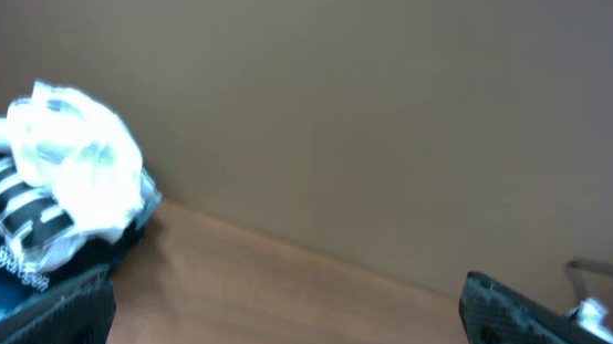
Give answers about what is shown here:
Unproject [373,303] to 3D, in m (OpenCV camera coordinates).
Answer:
(0.122, 0.242, 0.673)

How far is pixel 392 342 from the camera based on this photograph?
23.99 inches

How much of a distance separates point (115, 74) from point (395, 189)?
1.743 feet

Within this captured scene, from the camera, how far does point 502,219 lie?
68.5 cm

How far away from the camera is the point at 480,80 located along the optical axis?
57.2 centimetres

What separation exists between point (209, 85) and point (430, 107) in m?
0.369

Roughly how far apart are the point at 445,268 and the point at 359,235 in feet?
0.637

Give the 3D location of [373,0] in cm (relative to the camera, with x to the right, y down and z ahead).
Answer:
(9.8, -25.4, 52.7)

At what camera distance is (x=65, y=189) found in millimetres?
390

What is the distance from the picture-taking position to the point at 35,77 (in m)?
0.598

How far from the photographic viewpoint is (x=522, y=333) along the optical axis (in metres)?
0.074

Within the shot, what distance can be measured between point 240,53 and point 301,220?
1.081 ft

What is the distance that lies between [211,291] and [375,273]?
0.351m

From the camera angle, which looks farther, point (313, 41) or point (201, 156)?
point (201, 156)

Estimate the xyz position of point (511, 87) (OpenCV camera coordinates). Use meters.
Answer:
(0.324, -0.133, 0.575)

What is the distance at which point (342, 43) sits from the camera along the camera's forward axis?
0.556 metres

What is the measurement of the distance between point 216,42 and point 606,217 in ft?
2.480

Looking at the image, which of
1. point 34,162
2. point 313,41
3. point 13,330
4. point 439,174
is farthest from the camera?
point 439,174

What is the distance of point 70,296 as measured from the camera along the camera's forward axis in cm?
7.6

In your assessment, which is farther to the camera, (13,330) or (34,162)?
(34,162)

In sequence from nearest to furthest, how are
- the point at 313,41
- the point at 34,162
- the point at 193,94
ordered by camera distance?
1. the point at 34,162
2. the point at 313,41
3. the point at 193,94

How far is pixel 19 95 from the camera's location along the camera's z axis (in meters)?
0.614
